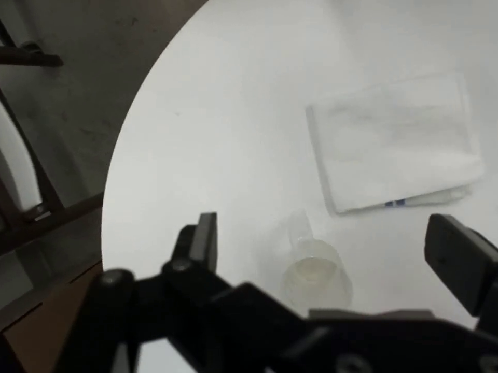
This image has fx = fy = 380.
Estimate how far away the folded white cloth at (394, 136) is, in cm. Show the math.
Real span ≈ 14.1 cm
Opposite edges: (384, 84), (407, 199)
Span in the image = √((407 - 384)² + (199 - 84)²) = 117 px
Depth = focal length × real span / span in the image = 380 × 14.1 / 117 = 45.8 cm
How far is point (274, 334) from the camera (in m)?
0.083
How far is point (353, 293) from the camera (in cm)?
51.8
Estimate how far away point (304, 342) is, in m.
0.079
